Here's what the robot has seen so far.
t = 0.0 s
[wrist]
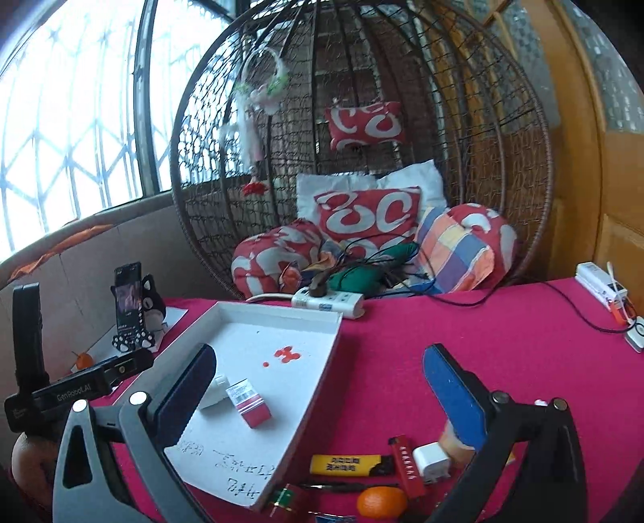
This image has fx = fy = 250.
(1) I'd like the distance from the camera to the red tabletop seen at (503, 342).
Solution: 283 millimetres
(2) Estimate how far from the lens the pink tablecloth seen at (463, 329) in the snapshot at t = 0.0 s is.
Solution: 337 millimetres
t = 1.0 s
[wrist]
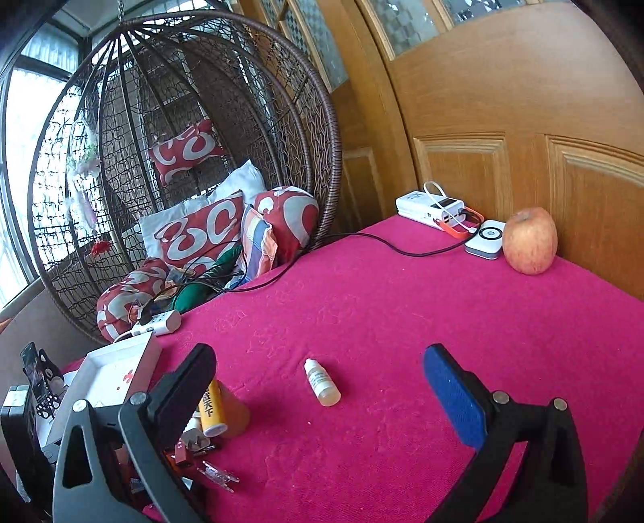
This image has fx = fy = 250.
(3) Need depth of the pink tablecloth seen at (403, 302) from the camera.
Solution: 300 millimetres
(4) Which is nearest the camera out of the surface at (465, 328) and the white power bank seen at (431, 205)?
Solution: the surface at (465, 328)
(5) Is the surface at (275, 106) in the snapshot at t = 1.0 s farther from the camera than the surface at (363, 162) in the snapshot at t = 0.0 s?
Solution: no
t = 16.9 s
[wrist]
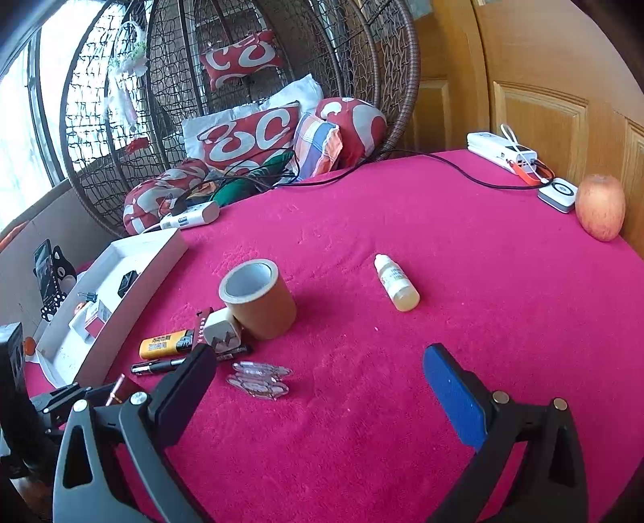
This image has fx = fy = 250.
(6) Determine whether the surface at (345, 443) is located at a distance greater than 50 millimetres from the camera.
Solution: yes
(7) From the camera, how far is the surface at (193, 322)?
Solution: 234 millimetres
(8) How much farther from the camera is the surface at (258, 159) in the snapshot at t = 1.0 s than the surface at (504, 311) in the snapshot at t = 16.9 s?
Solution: 748 millimetres
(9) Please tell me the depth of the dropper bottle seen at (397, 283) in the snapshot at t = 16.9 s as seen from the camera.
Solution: 182 millimetres
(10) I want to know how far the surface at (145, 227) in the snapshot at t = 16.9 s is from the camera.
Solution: 469 millimetres
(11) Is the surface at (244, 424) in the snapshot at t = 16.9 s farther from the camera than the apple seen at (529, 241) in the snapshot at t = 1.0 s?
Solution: no
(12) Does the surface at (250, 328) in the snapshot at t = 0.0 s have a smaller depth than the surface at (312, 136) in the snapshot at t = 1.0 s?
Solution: yes
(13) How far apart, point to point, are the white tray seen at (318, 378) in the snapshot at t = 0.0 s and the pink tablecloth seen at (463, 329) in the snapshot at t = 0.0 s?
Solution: 243 millimetres
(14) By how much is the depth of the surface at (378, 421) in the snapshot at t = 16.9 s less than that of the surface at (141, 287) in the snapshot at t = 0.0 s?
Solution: 274 millimetres
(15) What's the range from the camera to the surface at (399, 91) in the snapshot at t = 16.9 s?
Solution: 437 millimetres
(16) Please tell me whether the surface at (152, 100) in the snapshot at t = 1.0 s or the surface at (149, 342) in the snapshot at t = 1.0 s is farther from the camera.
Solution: the surface at (152, 100) in the snapshot at t = 1.0 s
